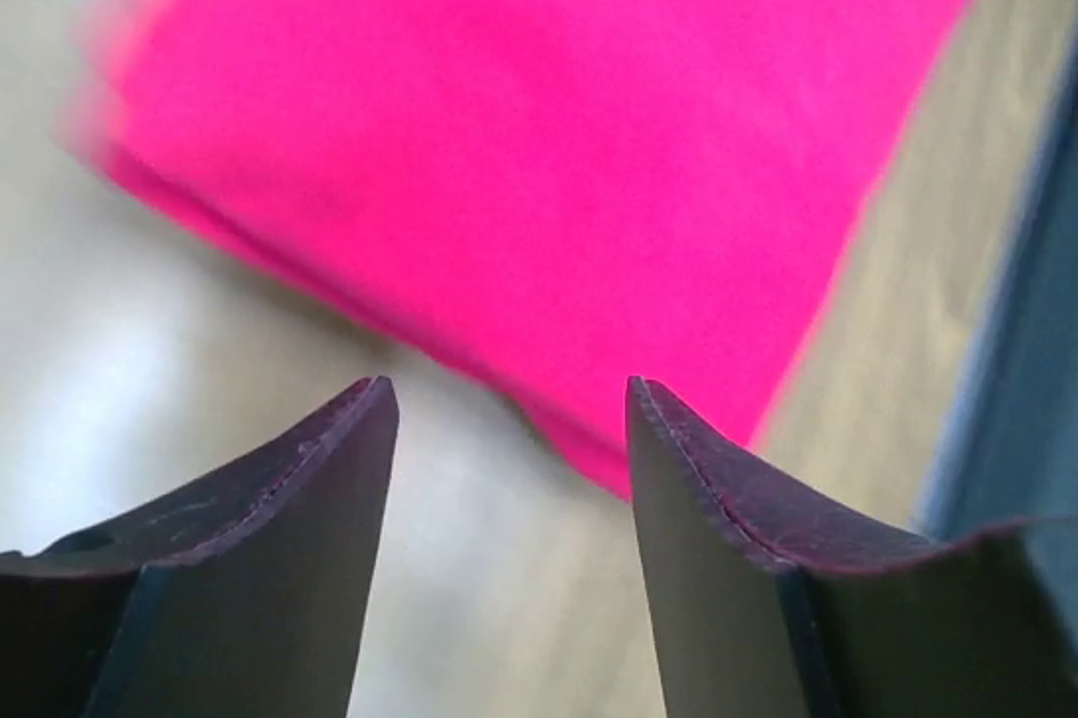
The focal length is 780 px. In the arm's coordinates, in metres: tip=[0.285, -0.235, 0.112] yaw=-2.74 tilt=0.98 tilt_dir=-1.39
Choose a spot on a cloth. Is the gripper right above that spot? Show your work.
Cloth: pixel (548, 93)
Where the gripper would land: (419, 374)
Offset right in the image ~ 0.031 m
Offset up in the image ~ 0.083 m
Image right, in the arm's axes = (cos(yaw), sin(yaw)) = (cos(-2.74), sin(-2.74)) = (-0.920, -0.391)
Image up, in the arm's axes = (-sin(yaw), cos(yaw)) = (0.391, -0.920)
Move = offset right * image right + offset up * image up = 0.031 * (-0.920, -0.391) + 0.083 * (0.391, -0.920) = (0.004, -0.088) m
Goal = tip + move = (0.285, -0.235) + (0.004, -0.088) = (0.289, -0.323) m
Length of the move = sqrt(0.004**2 + (-0.088)**2) = 0.088 m
Lined up (within 0.02 m)? 0.088 >= 0.02, so no
